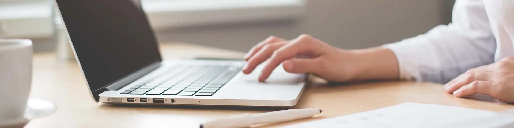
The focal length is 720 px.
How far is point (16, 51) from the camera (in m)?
0.639
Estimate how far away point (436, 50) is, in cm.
96.9
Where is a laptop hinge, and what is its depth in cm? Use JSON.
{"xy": [133, 76], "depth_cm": 87.5}
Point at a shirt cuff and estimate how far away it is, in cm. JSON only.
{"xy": [404, 60], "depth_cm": 93.6}
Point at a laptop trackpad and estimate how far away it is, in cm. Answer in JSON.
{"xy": [273, 77], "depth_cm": 90.2}
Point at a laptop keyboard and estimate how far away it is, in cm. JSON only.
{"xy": [186, 81], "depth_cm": 84.5}
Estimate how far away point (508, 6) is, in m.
0.816
